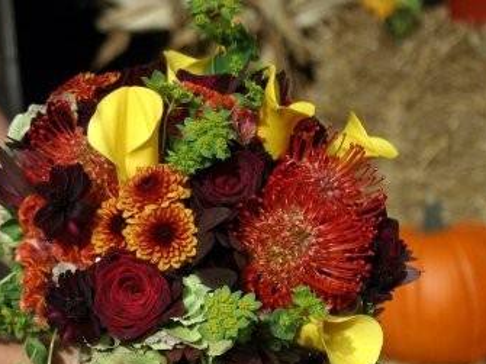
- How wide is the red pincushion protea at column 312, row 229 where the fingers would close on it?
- 9.7 centimetres
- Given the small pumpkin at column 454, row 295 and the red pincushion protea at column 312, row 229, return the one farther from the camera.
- the small pumpkin
